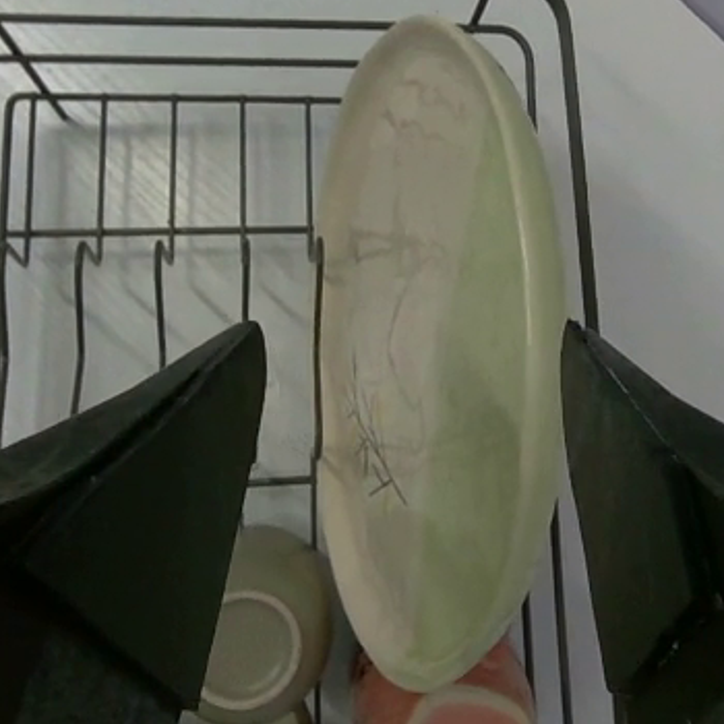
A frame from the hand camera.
- In the photo, is the dish rack at pixel (79, 195) further right or further left than the cream-green plate at pixel (443, 309)?
= left
- Which way along the image's horizontal axis does the pink cup need to go to meet the dish rack at pixel (79, 195)? Reply with left or right.
= left
- To reach the dish rack at pixel (79, 195) in this image, which way should the pink cup go vertically?
= up
- Does forward motion of 120 mm put the gripper's fingertips on the far side of the point level with the dish rack at pixel (79, 195)? True or false?
= false
- From where the camera sits, is the dish rack at pixel (79, 195) closer or farther than the cream-green plate at pixel (443, 309)?
= farther
- Compared to the cream-green plate at pixel (443, 309), is the pink cup down or up on screen?
= down
